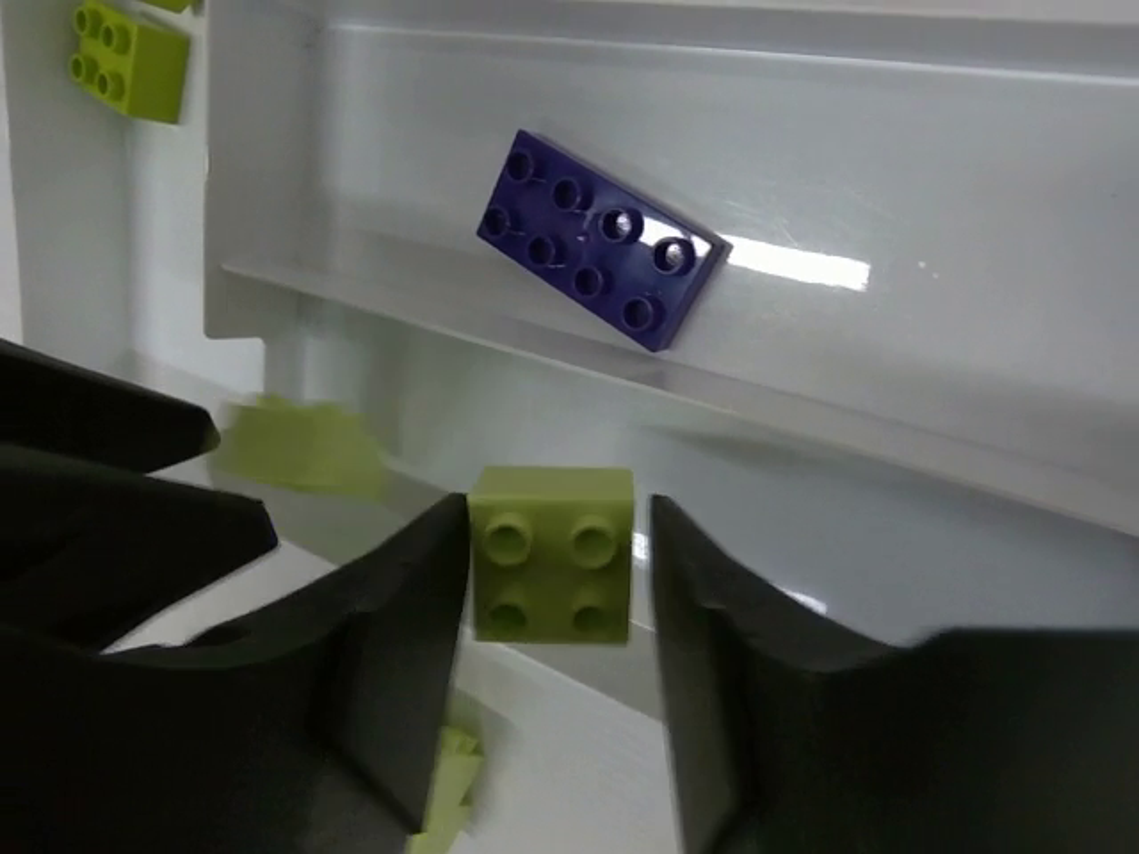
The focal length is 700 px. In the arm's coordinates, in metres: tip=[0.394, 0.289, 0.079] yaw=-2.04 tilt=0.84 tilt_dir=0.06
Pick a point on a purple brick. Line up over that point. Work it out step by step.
Purple brick: at (582, 232)
Where the gripper would land: (557, 511)
Error right in the image: about -0.016 m (measured parallel to the ground, though from here the point appears right of the landing spot)
Error up in the image: about 0.061 m
Image right, in the arm's axes = (cos(yaw), sin(yaw)) = (cos(-2.04), sin(-2.04)) = (-0.452, -0.892)
Image up, in the arm's axes = (-sin(yaw), cos(yaw)) = (0.892, -0.452)
Move = error right * image right + error up * image up = -0.016 * (-0.452, -0.892) + 0.061 * (0.892, -0.452) = (0.062, -0.013) m
New position = tip + move = (0.394, 0.289) + (0.062, -0.013) = (0.456, 0.276) m
Length of the move = sqrt(0.062^2 + (-0.013)^2) = 0.063 m
Lined up before moving (within 0.02 m)? 0.063 >= 0.02, so no
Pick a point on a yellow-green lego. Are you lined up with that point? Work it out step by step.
Yellow-green lego: at (552, 529)
Where the gripper would land: (557, 511)
Error right in the image: about 0.009 m
Error up in the image: about 0.002 m
Image right, in the arm's axes = (cos(yaw), sin(yaw)) = (cos(-2.04), sin(-2.04)) = (-0.452, -0.892)
Image up, in the arm's axes = (-sin(yaw), cos(yaw)) = (0.892, -0.452)
Move = error right * image right + error up * image up = 0.009 * (-0.452, -0.892) + 0.002 * (0.892, -0.452) = (-0.002, -0.009) m
New position = tip + move = (0.394, 0.289) + (-0.002, -0.009) = (0.392, 0.280) m
Length of the move = sqrt((-0.002)^2 + (-0.009)^2) = 0.009 m
Lined up (within 0.02 m)? 0.009 < 0.02, so yes
